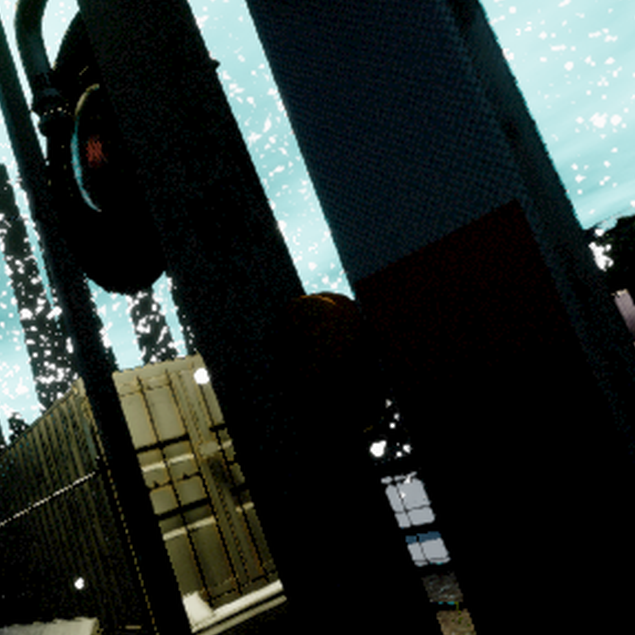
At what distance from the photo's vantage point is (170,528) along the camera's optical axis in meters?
7.28

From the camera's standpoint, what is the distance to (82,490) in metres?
7.55

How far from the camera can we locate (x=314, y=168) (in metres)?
0.88

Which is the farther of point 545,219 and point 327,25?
point 327,25

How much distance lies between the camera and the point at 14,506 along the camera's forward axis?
31.2ft

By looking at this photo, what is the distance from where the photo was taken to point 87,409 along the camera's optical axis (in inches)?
279

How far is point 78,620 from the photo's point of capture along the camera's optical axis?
8046 mm

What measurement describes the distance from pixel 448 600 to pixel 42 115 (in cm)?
1068

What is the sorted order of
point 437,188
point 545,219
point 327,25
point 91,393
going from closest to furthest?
point 545,219 → point 437,188 → point 327,25 → point 91,393

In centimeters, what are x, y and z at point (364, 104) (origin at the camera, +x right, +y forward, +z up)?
(5, 81, 24)

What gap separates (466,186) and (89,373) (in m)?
4.84

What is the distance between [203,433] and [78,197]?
20.6 feet

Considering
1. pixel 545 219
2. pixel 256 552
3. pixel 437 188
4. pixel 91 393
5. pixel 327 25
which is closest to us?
pixel 545 219

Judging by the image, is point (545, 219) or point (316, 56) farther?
point (316, 56)

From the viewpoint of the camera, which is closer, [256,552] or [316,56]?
[316,56]

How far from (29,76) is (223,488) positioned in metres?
6.61

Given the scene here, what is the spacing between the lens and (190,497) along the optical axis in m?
7.52

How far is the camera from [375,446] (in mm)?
7017

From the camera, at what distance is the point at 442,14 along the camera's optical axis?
730mm

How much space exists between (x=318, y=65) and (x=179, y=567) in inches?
278

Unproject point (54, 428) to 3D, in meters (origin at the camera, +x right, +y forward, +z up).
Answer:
(-3.17, 8.01, -1.33)

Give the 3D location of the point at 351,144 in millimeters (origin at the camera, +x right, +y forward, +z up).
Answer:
(32, 836, 202)

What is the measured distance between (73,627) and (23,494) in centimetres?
198
